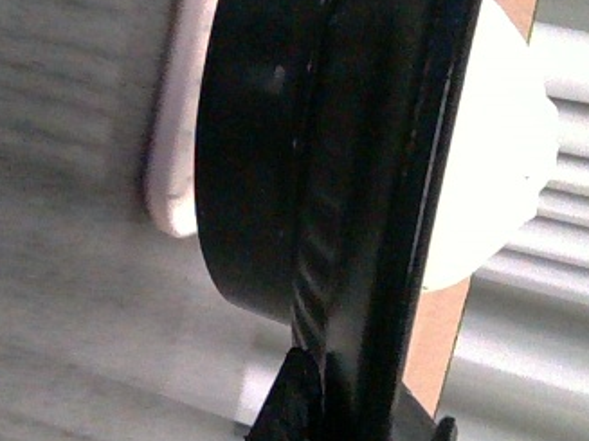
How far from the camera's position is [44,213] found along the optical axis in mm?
235

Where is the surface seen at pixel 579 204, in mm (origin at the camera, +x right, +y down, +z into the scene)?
(214, -12, 551)

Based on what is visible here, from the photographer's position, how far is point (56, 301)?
0.259m

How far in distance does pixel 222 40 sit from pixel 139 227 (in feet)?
0.720

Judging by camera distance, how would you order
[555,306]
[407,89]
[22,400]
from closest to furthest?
1. [407,89]
2. [22,400]
3. [555,306]

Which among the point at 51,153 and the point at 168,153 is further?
the point at 168,153

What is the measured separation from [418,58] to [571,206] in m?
0.526

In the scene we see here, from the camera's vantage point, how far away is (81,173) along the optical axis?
25.6 cm

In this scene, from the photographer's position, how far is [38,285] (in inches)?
9.62

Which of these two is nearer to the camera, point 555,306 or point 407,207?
point 407,207

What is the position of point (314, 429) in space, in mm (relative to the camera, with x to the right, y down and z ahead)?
(2, 23, 81)

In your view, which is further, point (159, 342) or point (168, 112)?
point (159, 342)

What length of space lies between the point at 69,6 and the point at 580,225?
0.450 metres

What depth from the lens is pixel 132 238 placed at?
12.50 inches

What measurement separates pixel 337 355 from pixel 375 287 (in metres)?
0.013

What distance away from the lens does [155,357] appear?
1.287 feet

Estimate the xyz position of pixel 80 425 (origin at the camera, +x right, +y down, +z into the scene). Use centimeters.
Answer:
(-9.4, 9.0, 30.9)

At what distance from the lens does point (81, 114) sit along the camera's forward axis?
24.4cm

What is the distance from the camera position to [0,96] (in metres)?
0.196

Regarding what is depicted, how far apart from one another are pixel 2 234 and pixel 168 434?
0.276 m

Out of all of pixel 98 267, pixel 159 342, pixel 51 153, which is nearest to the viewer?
pixel 51 153

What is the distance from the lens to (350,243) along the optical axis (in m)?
0.076
